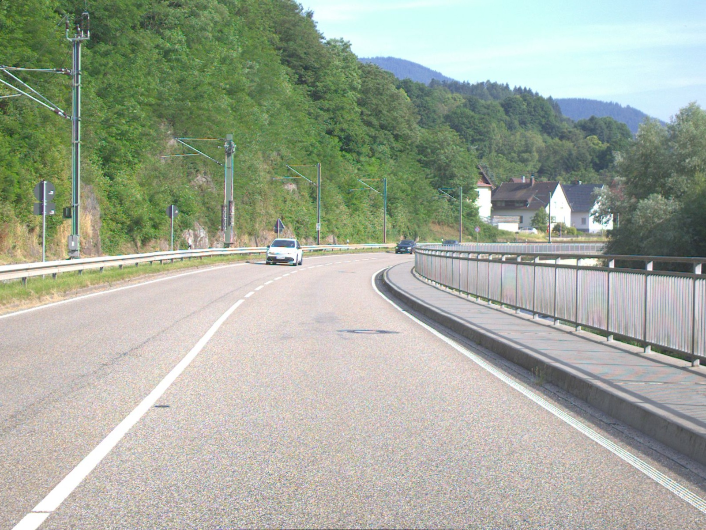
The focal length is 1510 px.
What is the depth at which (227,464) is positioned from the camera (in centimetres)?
1015

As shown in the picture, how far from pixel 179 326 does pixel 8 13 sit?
56410 mm

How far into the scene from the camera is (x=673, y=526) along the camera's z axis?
26.9ft

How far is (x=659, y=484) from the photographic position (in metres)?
9.63

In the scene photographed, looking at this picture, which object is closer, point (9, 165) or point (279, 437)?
point (279, 437)

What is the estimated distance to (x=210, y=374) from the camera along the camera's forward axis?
16940 millimetres

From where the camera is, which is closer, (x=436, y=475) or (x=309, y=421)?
(x=436, y=475)

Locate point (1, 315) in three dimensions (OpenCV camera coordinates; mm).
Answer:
(-6354, 909, 27248)

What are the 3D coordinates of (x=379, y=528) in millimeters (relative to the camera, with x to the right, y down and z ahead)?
(139, 1383, 7992)

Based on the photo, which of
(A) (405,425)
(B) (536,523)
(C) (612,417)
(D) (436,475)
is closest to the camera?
(B) (536,523)

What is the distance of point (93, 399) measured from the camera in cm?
1410

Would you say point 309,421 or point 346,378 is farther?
point 346,378

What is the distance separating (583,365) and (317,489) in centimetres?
846

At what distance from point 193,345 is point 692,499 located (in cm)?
1320

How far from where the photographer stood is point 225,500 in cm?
872

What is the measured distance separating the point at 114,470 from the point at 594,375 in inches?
282

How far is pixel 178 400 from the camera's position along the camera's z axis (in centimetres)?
1421

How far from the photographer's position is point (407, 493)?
30.0 feet

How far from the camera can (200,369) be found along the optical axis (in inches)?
692

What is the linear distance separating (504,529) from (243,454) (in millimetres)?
3039

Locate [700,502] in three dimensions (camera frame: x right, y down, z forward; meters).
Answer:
(2.05, 1.39, 8.95)

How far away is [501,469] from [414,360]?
31.6 ft

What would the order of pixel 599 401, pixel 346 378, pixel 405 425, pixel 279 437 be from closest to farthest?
pixel 279 437 → pixel 405 425 → pixel 599 401 → pixel 346 378
